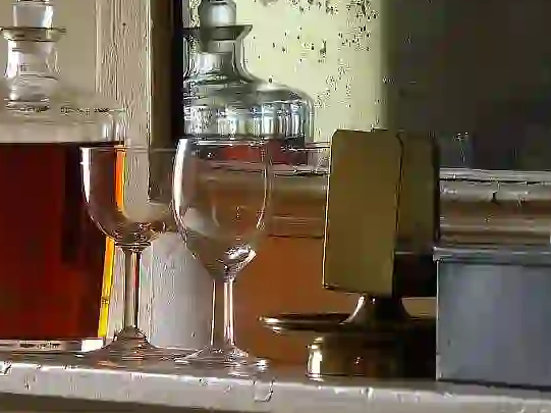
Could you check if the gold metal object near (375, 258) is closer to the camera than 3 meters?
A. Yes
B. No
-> A. Yes
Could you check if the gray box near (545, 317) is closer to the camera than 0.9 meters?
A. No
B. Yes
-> A. No
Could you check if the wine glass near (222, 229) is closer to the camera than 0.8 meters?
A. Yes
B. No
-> B. No
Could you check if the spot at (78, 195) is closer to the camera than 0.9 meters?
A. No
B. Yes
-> A. No
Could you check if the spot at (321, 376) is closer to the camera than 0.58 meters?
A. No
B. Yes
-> A. No
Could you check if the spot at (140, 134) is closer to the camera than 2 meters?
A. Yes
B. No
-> A. Yes
